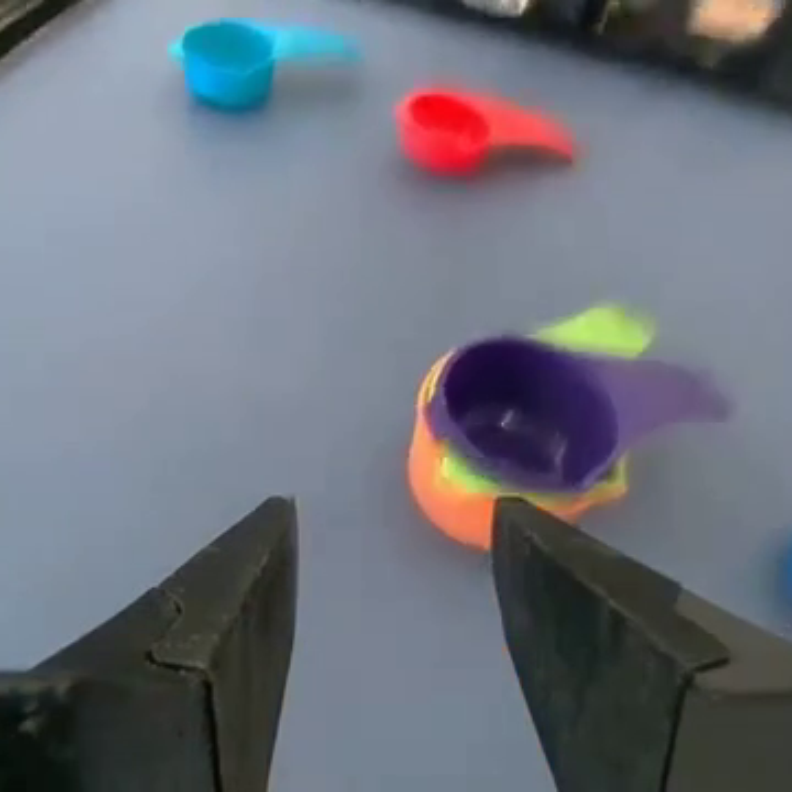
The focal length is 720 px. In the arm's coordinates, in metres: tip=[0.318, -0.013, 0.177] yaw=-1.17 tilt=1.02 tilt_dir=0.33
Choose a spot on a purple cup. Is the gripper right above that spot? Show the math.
Purple cup: pixel (537, 408)
Spot straight below the gripper: (303, 768)
Offset right in the image ≈ 0.099 m
Offset up in the image ≈ 0.144 m
Image right, in the arm's axes = (cos(yaw), sin(yaw)) = (cos(-1.17), sin(-1.17)) = (0.390, -0.921)
Image up, in the arm's axes = (-sin(yaw), cos(yaw)) = (0.921, 0.390)
Move = offset right × image right + offset up × image up = 0.099 × (0.390, -0.921) + 0.144 × (0.921, 0.390) = (0.171, -0.035) m
New position = tip + move = (0.318, -0.013) + (0.171, -0.035) = (0.489, -0.048) m
Length of the move = √(0.171² + (-0.035)²) = 0.175 m
Lined up (within 0.02 m)? 0.175 ≥ 0.02, so no
